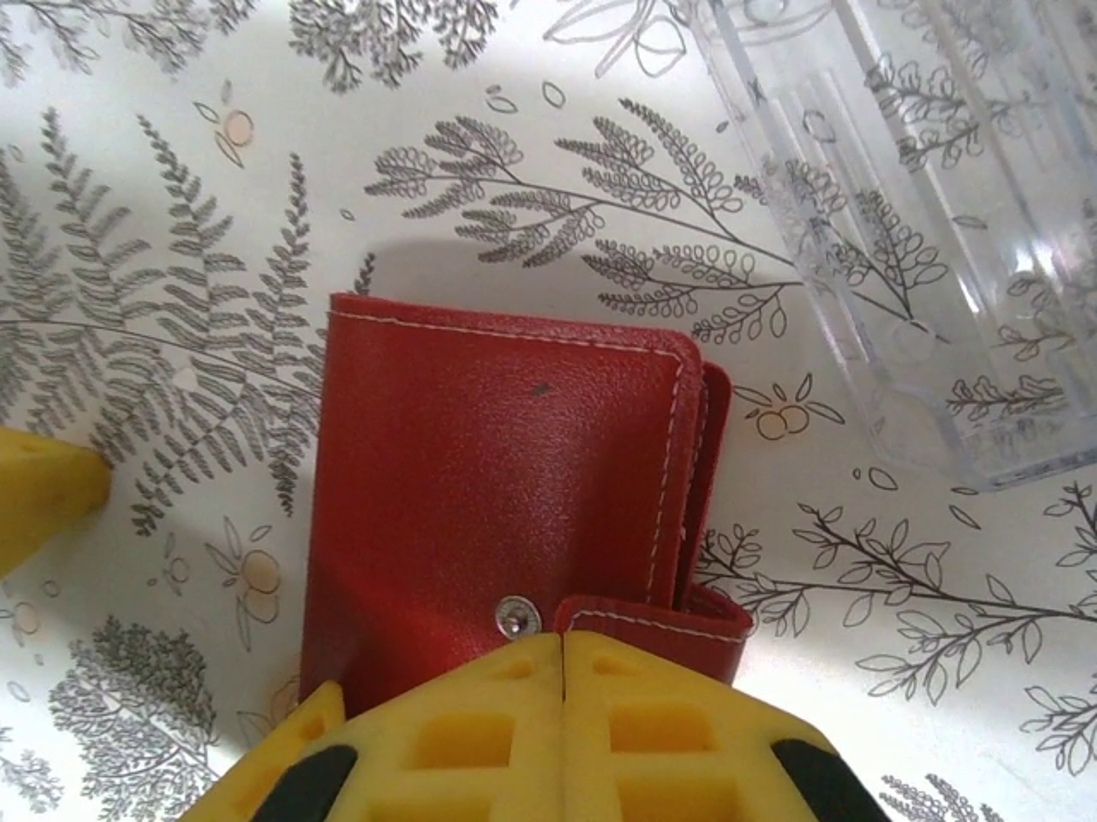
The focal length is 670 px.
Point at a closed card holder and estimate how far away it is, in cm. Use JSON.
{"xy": [499, 482], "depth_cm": 11.2}
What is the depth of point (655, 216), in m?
0.12
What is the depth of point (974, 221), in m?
0.11
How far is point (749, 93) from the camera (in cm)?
11.4
